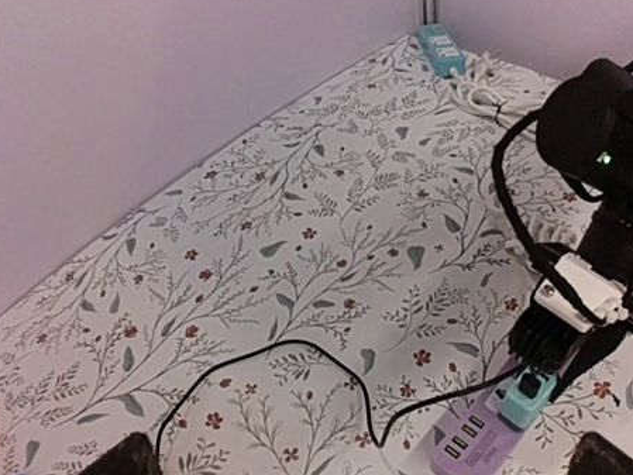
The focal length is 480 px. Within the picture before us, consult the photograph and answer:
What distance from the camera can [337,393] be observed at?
1.351 ft

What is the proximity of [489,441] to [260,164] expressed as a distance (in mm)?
464

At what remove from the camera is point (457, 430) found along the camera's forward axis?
1.113 ft

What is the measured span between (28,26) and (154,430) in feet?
1.41

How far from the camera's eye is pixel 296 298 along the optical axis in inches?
19.35

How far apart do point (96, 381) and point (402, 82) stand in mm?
619

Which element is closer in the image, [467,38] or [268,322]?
[268,322]

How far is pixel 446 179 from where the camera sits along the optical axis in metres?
0.57

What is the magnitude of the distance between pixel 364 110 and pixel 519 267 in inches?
14.01

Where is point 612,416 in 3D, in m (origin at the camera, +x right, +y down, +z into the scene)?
(0.251, 0.158, 0.340)

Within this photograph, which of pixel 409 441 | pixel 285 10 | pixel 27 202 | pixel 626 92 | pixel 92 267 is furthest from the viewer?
pixel 285 10

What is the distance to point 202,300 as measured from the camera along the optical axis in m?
0.51

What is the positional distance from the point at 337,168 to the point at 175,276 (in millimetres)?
248

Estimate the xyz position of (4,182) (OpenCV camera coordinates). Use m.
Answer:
(-0.364, -0.060, 0.480)

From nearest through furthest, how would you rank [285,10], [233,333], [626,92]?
[626,92], [233,333], [285,10]

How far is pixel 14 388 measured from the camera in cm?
46.1

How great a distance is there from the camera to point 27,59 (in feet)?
1.43

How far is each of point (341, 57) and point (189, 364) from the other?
571 mm

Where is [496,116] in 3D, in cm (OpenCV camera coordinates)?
(25.4, -17.2, 63.3)

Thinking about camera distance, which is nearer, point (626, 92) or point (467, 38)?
point (626, 92)

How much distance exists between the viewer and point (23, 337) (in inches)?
20.10

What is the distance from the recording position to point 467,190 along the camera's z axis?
0.56 meters

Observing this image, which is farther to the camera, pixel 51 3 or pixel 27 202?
pixel 27 202
